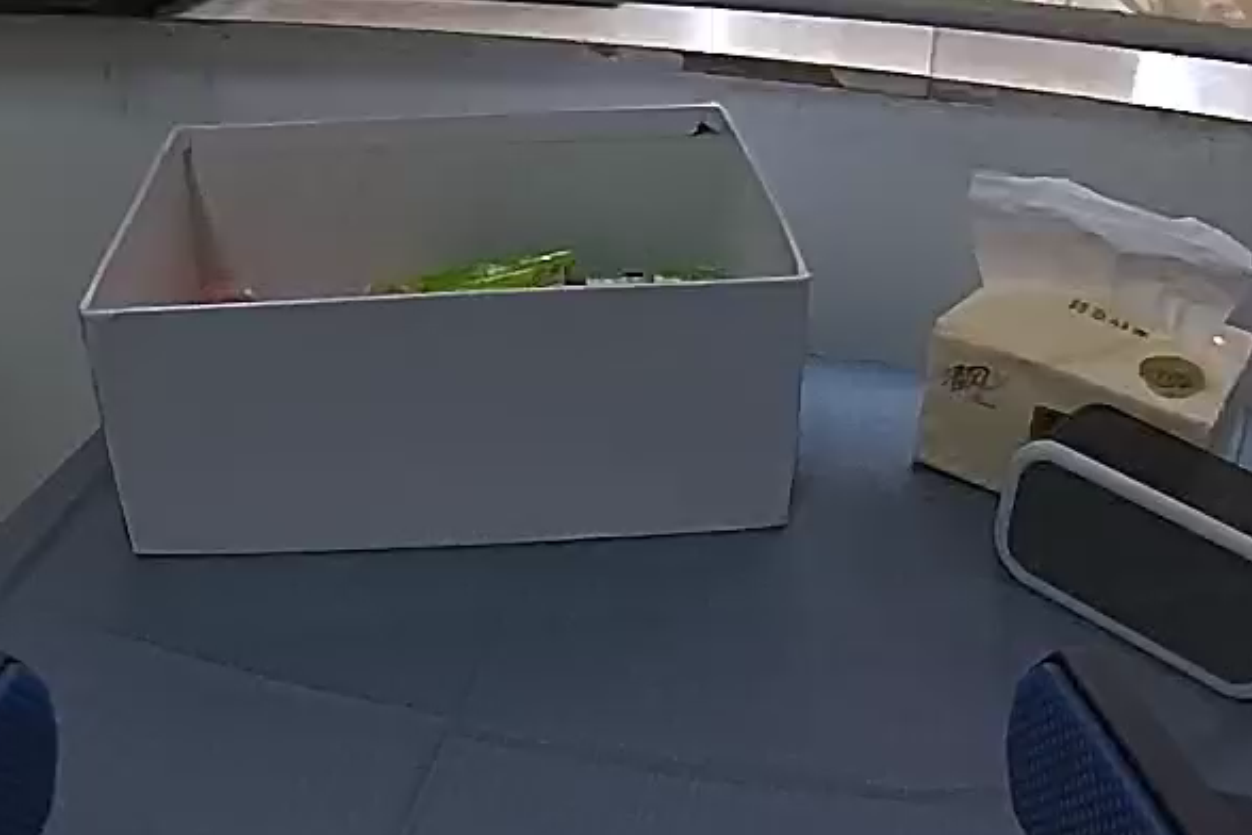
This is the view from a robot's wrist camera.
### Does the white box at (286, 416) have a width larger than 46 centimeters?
No.

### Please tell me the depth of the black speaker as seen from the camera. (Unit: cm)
Approx. 44.7 centimeters.

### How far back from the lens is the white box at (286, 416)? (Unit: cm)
Approx. 51.2 centimeters.

